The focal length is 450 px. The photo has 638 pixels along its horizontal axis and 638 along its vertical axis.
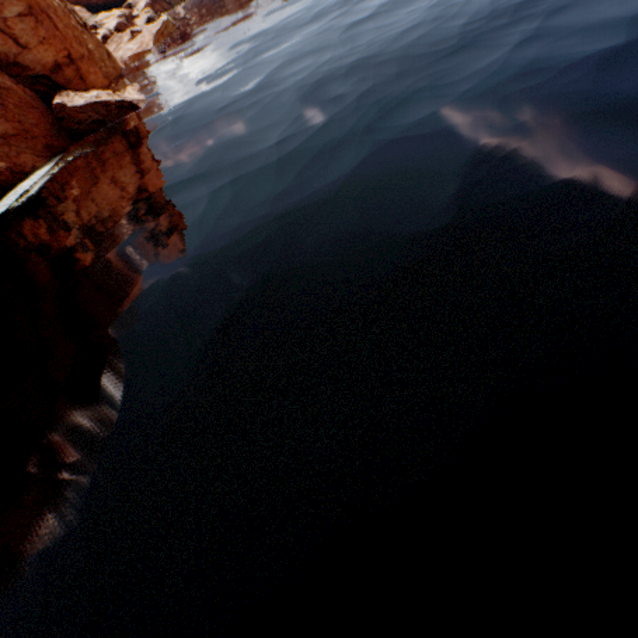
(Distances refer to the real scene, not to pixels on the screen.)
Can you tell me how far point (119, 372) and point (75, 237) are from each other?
10.1 metres

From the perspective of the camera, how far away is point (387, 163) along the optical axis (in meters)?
14.2

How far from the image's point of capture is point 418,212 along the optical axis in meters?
11.8

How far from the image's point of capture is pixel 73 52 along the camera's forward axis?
3733 cm

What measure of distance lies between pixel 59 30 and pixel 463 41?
34895 mm

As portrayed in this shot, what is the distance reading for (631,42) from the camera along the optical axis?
13.9 meters

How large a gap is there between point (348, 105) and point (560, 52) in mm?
8450

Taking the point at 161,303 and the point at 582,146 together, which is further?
the point at 161,303

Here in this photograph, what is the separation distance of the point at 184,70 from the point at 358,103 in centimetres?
2532

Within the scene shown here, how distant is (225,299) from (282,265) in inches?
70.6

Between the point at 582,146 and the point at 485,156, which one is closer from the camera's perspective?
the point at 582,146

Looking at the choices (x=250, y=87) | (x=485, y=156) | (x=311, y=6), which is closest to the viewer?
(x=485, y=156)

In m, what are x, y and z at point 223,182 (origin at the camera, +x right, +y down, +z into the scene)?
(-3.81, -5.51, 17.73)

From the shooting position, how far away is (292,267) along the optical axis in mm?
12219

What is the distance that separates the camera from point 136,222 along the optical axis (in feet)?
59.2

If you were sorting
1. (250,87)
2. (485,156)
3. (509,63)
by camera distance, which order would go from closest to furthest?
(485,156) → (509,63) → (250,87)

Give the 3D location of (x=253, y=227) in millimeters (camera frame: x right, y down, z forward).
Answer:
(-2123, -3001, 14409)

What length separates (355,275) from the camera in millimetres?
11042

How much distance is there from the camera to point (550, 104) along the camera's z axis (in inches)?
515

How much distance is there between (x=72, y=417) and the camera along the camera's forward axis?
11338 millimetres

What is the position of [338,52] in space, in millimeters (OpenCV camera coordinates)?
(1127, -15742, 24950)

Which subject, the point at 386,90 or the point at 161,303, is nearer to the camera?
the point at 161,303

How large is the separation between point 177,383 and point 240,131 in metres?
15.1
